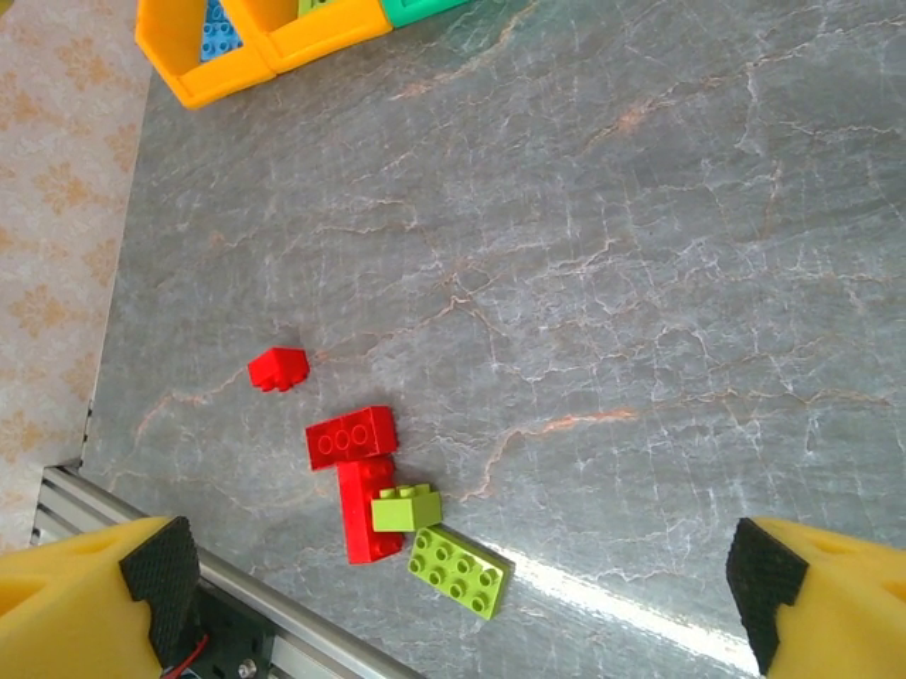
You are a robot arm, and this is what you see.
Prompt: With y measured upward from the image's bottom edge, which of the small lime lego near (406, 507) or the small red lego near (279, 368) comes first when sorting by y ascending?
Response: The small lime lego.

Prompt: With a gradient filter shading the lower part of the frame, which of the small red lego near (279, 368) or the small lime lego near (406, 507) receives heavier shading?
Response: The small lime lego.

